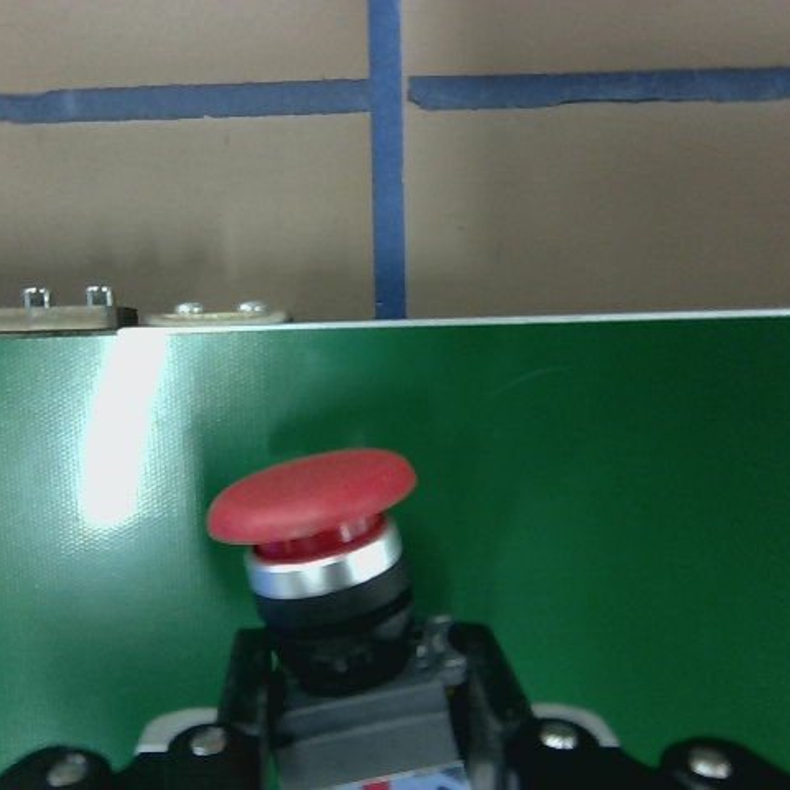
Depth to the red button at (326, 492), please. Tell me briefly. 15.0 centimeters or so.
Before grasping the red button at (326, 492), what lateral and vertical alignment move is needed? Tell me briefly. Shift 1.0 centimeters to the left and 4.0 centimeters up.
